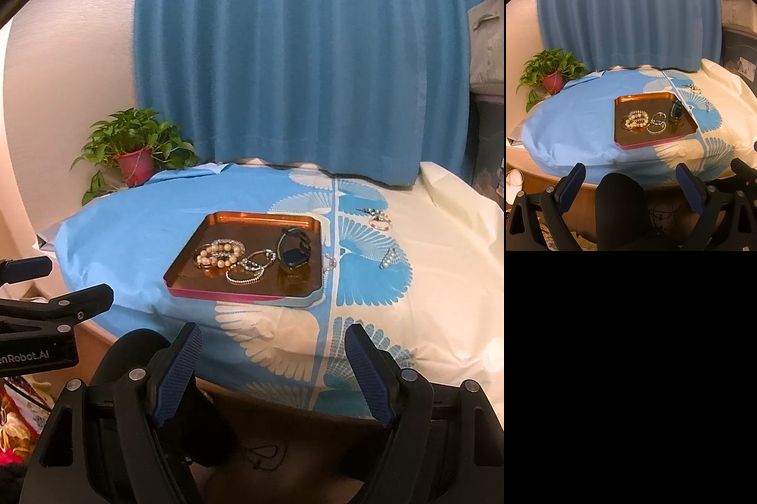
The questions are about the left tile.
The depth at the dark watch located at x=295, y=252 is 400 mm.
In camera coordinates, the hair clip located at x=388, y=260 has a depth of 398 mm.
The camera is separated from the spot at x=399, y=323 by 282 mm.
Of the cloth located at x=446, y=279 and the potted plant located at x=136, y=157, the camera is closer to the cloth.
From the camera's viewpoint, the farther of the copper tray located at x=187, y=264 and the spot at x=453, y=341 is the copper tray located at x=187, y=264.
